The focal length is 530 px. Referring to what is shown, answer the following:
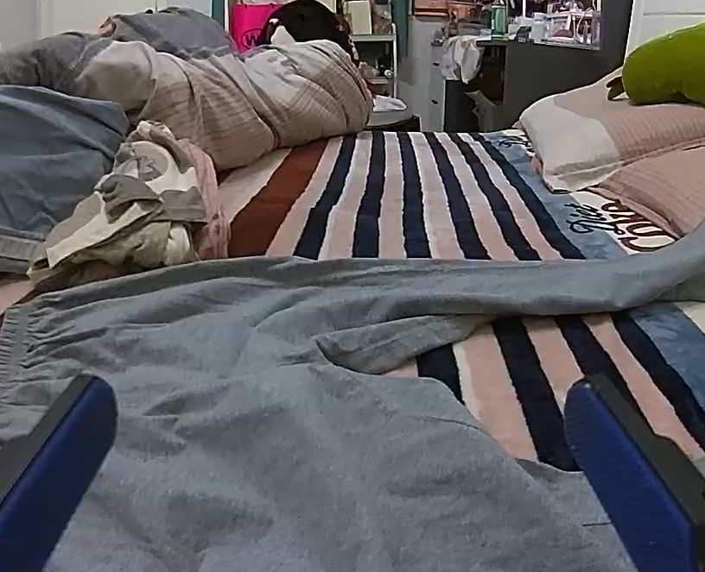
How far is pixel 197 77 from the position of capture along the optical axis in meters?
0.848

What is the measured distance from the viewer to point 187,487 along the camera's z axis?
0.266m

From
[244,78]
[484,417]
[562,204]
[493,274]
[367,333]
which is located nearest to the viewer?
[484,417]

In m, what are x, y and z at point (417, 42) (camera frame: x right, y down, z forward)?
(0.397, -1.436, 2.893)

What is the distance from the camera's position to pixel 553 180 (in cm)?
91.7

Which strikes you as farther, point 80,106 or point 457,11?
point 457,11

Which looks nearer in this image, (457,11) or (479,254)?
(479,254)

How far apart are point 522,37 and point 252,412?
167.8cm

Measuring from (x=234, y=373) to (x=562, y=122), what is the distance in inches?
39.82

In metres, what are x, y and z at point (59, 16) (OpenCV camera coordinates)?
(-1.978, -1.753, 2.810)

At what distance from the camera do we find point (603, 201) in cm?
84.6

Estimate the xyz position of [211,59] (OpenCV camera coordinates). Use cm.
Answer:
(-28.1, -44.4, 95.4)

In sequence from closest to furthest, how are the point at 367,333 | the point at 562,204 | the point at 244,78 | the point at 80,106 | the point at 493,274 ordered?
the point at 367,333, the point at 493,274, the point at 80,106, the point at 562,204, the point at 244,78

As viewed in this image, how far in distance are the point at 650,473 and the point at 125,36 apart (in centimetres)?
112.4

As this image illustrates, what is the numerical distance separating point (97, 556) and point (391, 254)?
1.624 ft

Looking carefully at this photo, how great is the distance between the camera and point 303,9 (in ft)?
6.518

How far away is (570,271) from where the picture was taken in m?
0.536

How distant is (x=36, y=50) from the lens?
652 millimetres

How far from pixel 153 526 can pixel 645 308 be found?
0.499 meters

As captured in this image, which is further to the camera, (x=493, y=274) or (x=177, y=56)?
(x=177, y=56)

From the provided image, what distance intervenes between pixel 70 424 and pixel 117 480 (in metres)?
0.203

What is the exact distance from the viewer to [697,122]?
81.3cm

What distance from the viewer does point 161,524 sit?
0.242 m
